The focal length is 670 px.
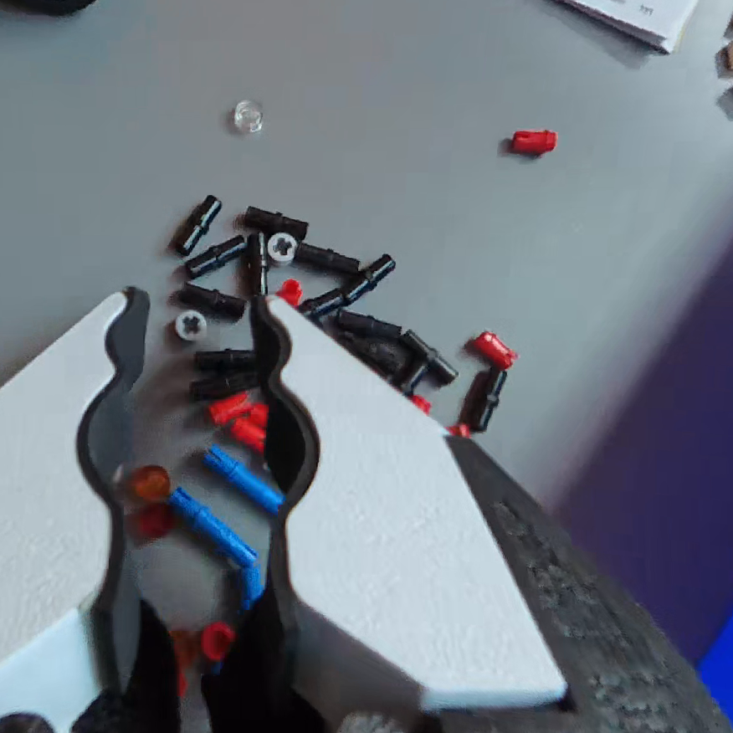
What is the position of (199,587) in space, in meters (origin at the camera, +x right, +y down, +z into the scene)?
(-0.039, 0.051, 0.149)

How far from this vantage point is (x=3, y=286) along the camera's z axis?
149 millimetres

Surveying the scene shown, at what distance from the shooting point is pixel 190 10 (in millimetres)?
178

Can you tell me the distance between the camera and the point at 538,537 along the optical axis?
8.6 cm

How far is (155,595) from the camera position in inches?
5.73

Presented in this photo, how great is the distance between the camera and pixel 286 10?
0.609 feet

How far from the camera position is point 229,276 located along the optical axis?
16.6 cm

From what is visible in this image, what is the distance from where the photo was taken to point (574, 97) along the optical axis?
0.203m

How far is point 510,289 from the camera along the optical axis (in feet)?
0.609

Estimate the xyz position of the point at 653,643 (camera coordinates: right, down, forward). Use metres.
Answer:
(0.027, 0.028, 0.076)

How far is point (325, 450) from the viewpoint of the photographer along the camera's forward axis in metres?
0.093
